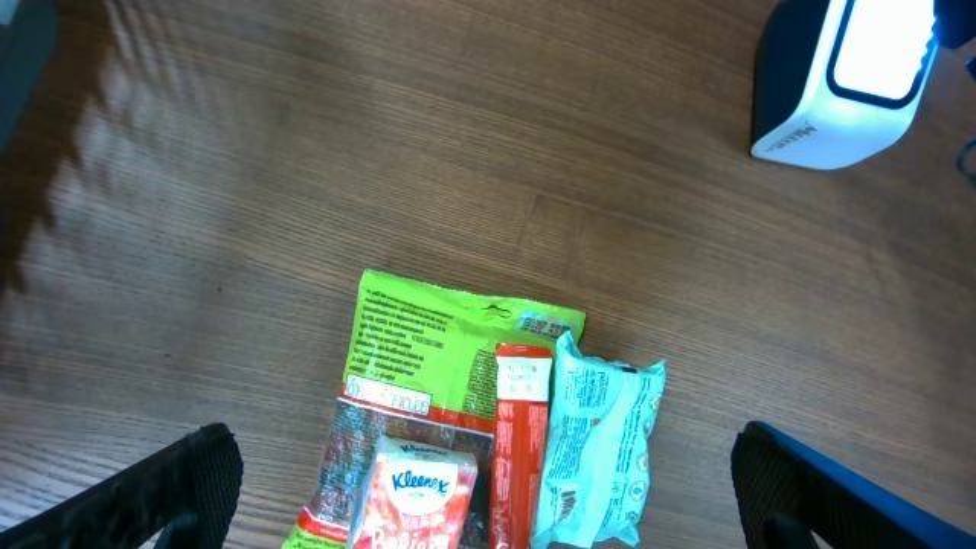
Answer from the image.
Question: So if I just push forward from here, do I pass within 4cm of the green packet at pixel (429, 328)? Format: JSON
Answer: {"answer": false}

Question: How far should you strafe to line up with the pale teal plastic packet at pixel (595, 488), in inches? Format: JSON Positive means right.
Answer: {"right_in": 2.5}

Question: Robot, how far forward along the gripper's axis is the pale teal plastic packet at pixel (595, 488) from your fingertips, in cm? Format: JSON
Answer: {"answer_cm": 13.6}

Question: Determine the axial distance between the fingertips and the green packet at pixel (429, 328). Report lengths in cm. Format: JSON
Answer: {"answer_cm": 17.2}

